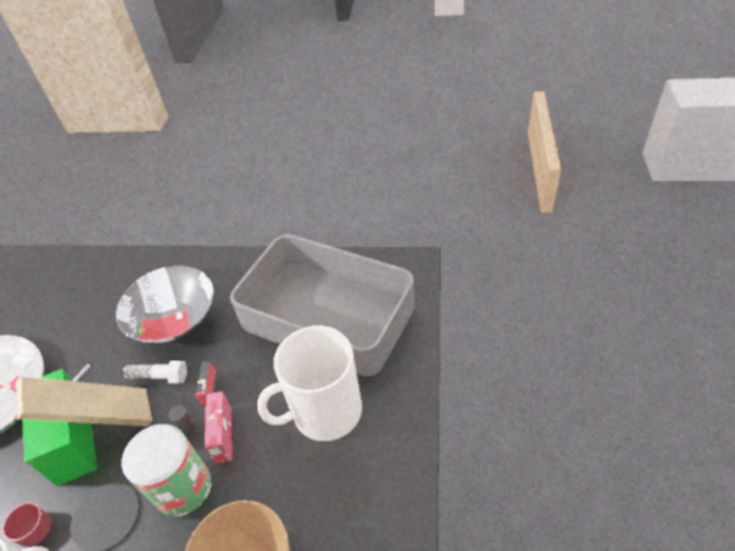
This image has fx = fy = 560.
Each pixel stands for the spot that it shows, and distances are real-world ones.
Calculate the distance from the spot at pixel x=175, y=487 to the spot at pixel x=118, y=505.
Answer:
5.0 inches.
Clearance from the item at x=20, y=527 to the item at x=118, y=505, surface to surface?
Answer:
1.1 inches.
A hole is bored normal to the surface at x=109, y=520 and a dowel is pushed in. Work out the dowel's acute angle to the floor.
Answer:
90 degrees.
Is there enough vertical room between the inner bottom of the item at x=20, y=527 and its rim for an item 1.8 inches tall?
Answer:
No.
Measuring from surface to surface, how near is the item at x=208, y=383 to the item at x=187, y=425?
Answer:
0.9 inches.
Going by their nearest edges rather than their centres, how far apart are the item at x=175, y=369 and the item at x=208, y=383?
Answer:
1.5 inches.
